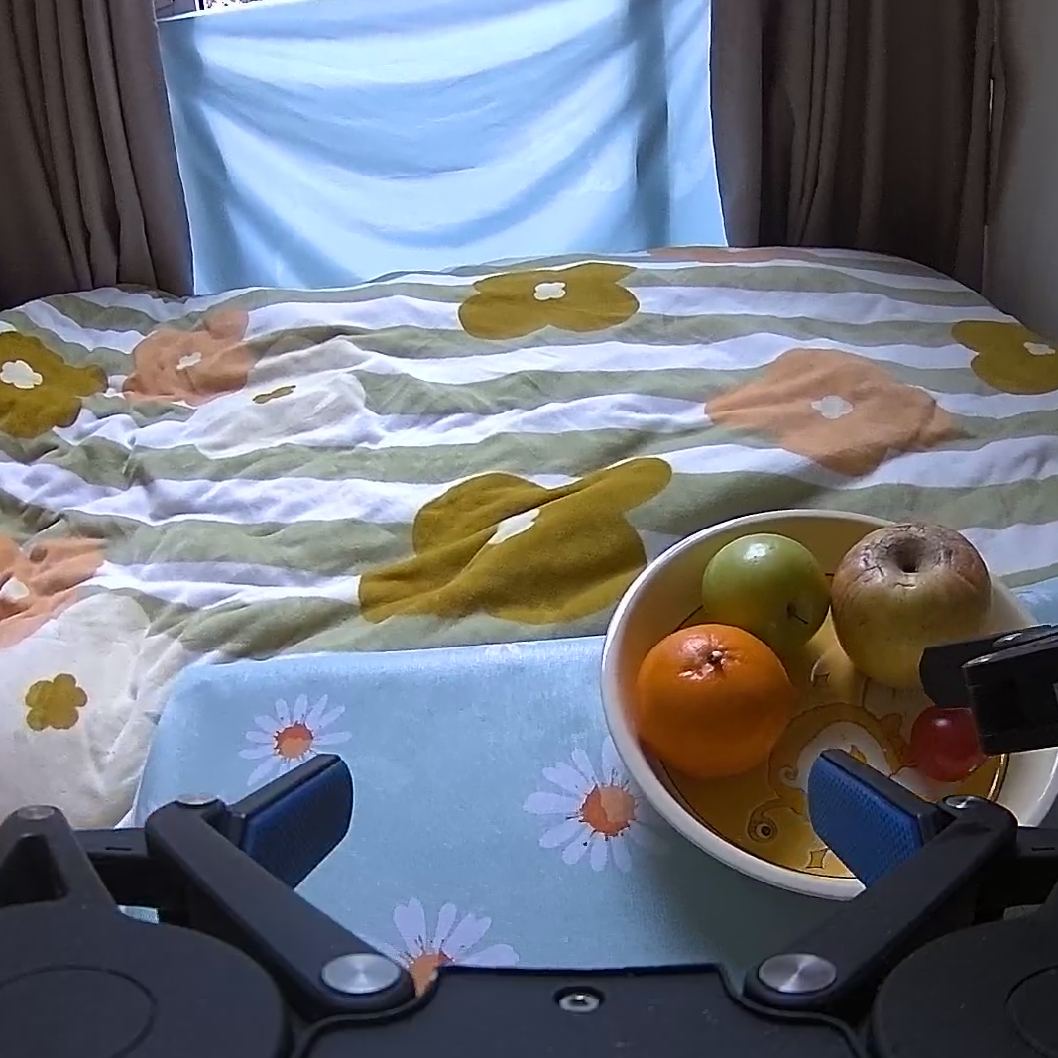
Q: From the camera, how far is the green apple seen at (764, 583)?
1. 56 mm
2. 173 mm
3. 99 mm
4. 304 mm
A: 4
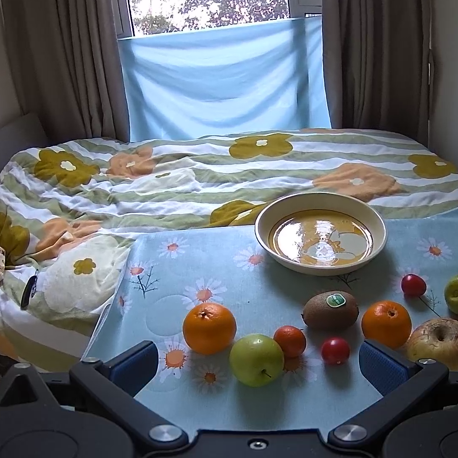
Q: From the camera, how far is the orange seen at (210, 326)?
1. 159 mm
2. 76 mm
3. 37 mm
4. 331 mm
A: 4
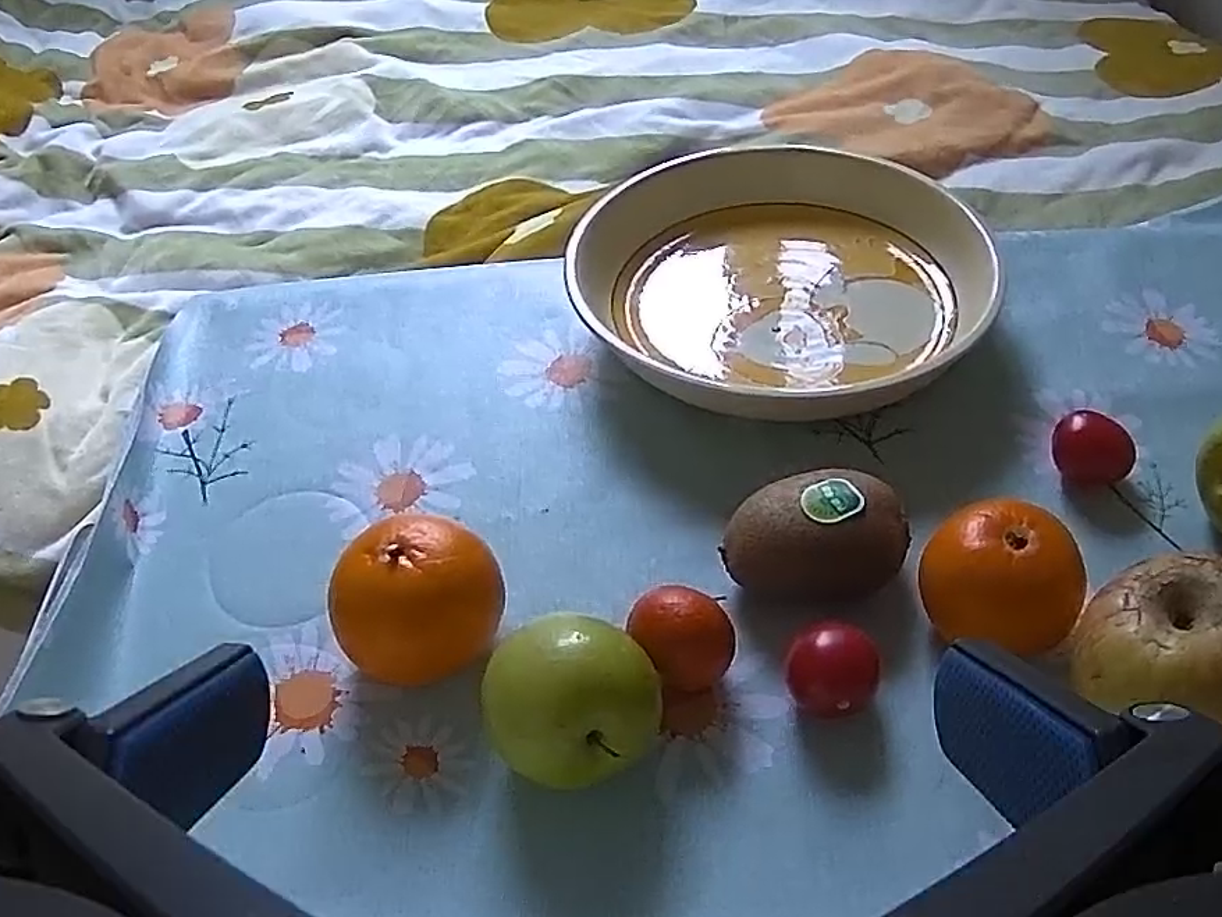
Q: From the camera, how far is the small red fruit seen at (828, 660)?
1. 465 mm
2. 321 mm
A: 2
